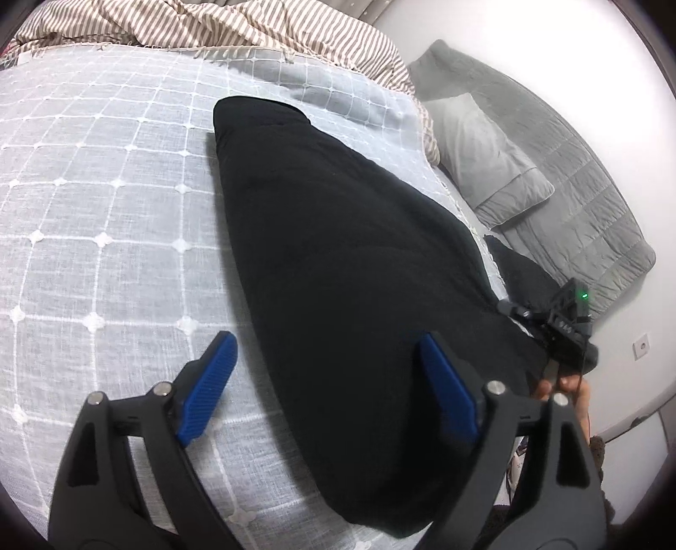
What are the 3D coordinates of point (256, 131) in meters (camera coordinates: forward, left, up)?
(0.216, 0.068, 0.129)

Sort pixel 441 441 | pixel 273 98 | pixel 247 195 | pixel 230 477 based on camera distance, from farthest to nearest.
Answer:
pixel 273 98 > pixel 247 195 > pixel 230 477 > pixel 441 441

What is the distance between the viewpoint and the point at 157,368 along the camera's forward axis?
120 mm

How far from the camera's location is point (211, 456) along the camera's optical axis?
106 millimetres

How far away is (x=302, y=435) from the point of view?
10.6 centimetres

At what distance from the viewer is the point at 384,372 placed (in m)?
0.11

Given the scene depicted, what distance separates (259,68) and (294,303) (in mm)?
630

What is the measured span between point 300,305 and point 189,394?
7.3cm

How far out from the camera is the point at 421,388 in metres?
0.10

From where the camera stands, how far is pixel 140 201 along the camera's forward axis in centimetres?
16.9

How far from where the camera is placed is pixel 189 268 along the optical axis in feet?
0.55

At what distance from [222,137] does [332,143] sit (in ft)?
0.37

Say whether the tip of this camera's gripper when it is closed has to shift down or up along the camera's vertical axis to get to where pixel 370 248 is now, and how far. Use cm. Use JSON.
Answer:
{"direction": "up", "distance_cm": 4.6}

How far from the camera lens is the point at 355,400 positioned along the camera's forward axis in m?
0.10

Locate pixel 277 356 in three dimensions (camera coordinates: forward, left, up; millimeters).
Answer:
(127, 26, -46)

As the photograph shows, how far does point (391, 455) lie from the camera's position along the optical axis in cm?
8.6

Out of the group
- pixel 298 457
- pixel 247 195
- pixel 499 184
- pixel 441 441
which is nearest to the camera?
pixel 441 441

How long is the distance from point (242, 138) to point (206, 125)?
0.408ft

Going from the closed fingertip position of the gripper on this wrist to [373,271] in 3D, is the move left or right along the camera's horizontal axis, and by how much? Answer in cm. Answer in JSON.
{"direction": "right", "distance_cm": 2.5}

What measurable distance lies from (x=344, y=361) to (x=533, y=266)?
2.830ft

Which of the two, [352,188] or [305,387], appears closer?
[305,387]

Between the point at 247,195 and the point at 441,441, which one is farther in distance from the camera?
the point at 247,195

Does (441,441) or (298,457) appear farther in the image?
(298,457)

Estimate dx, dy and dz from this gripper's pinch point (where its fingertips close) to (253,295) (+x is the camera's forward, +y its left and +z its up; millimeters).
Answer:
(19, 44, 19)

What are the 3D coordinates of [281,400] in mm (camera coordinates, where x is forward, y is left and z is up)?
(122, 25, -70)

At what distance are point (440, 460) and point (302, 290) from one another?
0.11 metres

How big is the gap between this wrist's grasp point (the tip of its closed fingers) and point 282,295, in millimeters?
33
